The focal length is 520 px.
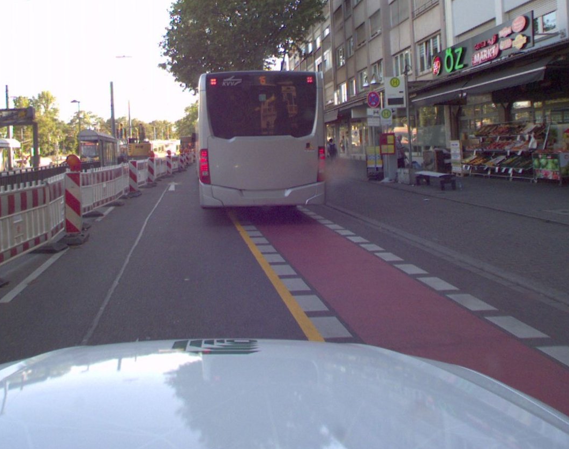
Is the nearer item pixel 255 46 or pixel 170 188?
pixel 170 188

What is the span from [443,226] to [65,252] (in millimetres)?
6480

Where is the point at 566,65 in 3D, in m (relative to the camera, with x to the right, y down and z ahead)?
(7.48, -4.33, 14.83)

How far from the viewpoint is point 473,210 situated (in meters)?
11.6

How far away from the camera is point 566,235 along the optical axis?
8644mm

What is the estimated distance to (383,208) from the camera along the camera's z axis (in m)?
12.4

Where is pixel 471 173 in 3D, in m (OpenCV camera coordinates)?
(6.43, -1.89, 19.46)

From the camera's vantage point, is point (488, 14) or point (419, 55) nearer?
point (488, 14)

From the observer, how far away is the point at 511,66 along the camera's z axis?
14422mm

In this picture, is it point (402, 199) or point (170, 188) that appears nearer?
point (402, 199)

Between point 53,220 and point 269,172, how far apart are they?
4.02 meters

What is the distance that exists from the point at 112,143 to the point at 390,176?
31.0m

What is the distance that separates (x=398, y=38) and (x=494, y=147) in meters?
12.1

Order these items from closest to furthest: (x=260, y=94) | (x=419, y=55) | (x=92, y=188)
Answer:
(x=260, y=94) < (x=92, y=188) < (x=419, y=55)

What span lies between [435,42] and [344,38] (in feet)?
48.1

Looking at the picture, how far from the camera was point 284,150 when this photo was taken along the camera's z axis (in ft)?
32.7

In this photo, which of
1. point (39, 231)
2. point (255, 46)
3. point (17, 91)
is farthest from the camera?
point (17, 91)

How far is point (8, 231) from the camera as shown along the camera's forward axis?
6.34 m

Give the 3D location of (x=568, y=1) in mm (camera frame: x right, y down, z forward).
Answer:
(7537, -5960, 14497)

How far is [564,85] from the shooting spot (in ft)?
50.9

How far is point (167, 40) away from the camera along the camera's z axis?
1329 inches

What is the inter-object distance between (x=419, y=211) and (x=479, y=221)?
5.83 ft

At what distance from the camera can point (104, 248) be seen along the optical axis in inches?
315
